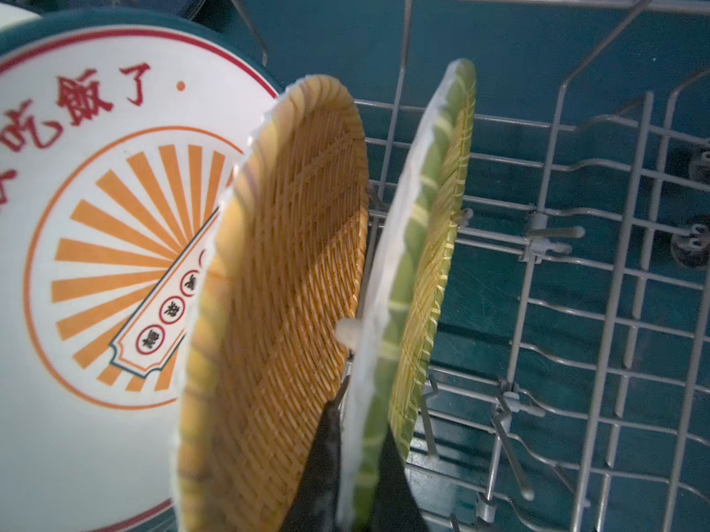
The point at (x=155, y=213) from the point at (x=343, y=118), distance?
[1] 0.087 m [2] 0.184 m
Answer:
[1]
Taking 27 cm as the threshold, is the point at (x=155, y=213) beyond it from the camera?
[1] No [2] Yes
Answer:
[1]
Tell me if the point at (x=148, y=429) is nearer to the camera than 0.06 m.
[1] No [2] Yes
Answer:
[1]
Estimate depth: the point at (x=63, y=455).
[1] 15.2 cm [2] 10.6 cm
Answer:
[2]
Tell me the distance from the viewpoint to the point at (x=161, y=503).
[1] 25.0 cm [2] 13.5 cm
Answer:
[2]
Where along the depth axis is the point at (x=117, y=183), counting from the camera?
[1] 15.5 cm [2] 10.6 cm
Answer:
[2]
